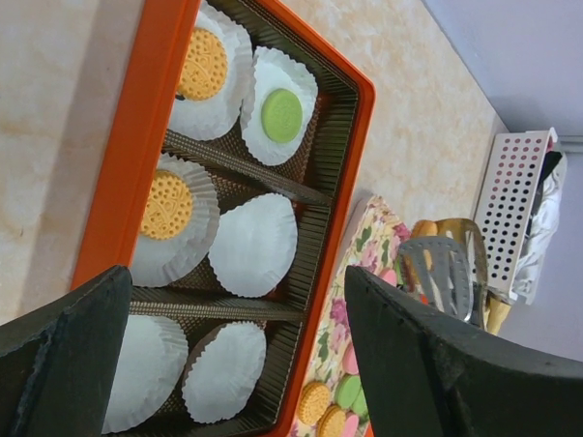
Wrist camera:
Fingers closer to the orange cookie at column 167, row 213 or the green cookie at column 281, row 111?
The orange cookie.
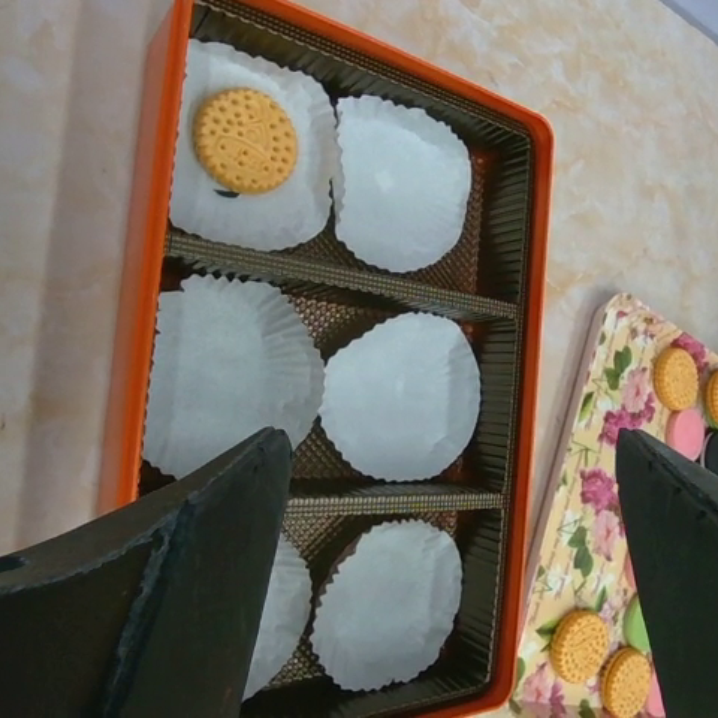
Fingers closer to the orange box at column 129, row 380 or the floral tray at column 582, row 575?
The orange box.
